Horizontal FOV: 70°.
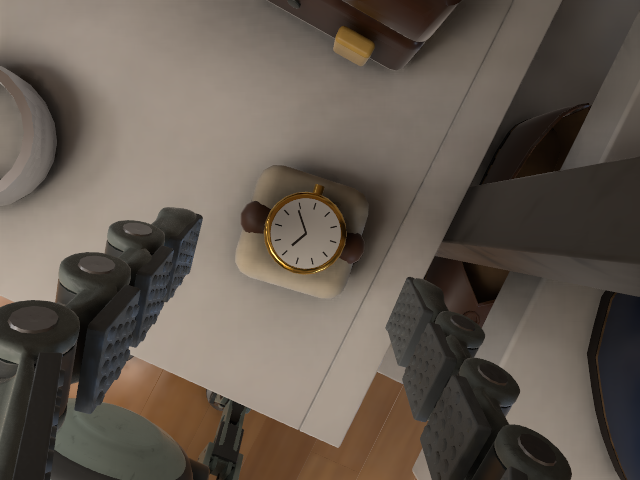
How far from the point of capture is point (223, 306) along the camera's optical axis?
21.5 centimetres

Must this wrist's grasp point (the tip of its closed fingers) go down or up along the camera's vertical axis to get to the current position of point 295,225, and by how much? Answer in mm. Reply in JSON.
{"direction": "up", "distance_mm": 23}

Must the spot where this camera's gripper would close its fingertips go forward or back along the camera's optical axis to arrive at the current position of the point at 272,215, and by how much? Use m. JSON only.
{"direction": "forward", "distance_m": 0.031}

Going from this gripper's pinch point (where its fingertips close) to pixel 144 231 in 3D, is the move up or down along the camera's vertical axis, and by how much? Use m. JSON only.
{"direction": "up", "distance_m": 0.020}

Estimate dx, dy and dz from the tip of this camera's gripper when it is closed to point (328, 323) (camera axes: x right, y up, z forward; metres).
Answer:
(0.012, -0.022, 0.072)

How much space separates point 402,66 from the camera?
0.21 metres

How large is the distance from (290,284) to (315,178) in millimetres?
46

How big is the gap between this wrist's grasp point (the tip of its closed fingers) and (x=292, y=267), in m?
0.03

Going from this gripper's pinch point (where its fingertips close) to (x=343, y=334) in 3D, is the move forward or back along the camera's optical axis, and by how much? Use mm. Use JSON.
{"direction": "forward", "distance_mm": 73}

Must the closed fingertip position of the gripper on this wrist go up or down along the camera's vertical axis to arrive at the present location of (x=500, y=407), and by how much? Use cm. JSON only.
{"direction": "down", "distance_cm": 2.3}

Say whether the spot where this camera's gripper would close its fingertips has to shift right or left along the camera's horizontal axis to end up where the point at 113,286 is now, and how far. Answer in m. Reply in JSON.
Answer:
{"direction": "left", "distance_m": 0.038}

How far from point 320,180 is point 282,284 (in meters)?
0.05

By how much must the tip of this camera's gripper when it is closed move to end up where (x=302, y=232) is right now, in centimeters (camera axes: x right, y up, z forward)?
(0.1, 2.0, 3.2)

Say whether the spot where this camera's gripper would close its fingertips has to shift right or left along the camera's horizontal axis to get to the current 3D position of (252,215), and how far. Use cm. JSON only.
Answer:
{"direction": "left", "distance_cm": 2.0}

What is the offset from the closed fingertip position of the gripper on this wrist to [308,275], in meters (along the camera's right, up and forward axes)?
(0.003, 0.003, 0.042)

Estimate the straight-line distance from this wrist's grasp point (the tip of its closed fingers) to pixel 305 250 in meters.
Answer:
0.04

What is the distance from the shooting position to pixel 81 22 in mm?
204

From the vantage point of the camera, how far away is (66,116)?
20.5 centimetres

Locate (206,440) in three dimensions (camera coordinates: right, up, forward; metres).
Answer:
(-0.279, -0.493, 1.133)

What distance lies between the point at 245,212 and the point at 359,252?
50 millimetres
